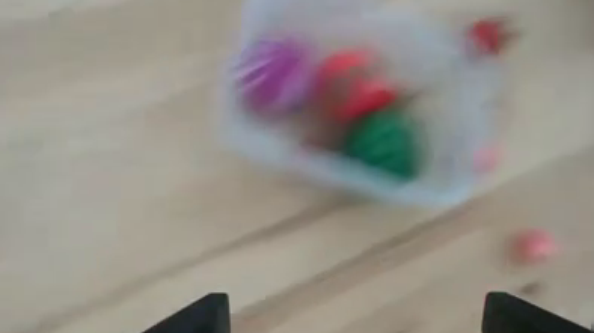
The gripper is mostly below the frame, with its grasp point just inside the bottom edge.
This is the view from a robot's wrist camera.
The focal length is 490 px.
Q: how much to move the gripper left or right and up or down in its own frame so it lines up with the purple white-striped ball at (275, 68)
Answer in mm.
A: 41 mm left / 47 mm up
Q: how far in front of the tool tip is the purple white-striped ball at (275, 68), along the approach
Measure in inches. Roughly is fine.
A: approx. 10 in
